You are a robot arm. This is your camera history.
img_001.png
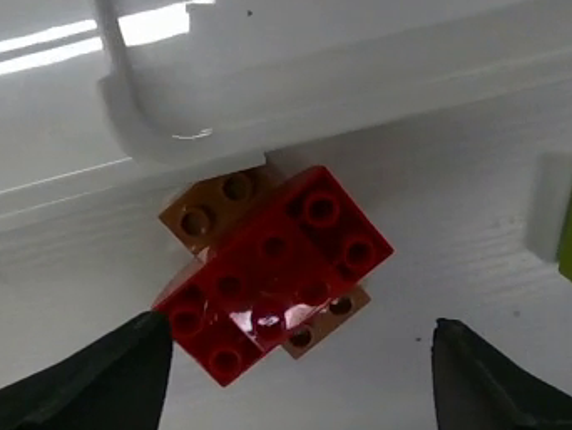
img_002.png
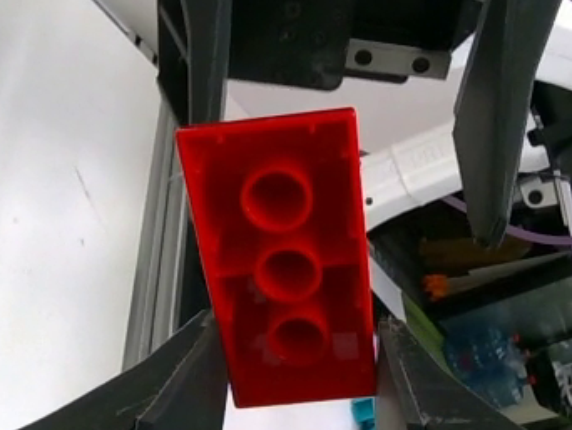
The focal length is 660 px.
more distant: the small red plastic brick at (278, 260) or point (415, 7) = Point (415, 7)
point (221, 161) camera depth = 4.7 inches
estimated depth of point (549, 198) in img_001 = 8.2 inches
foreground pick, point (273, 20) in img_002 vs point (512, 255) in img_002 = Point (273, 20) in img_002
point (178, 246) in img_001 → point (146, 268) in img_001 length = 0.5 inches
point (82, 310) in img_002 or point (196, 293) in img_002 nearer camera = Point (82, 310) in img_002
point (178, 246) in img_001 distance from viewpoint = 8.0 inches
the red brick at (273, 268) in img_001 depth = 7.0 inches
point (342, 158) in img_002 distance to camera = 4.7 inches
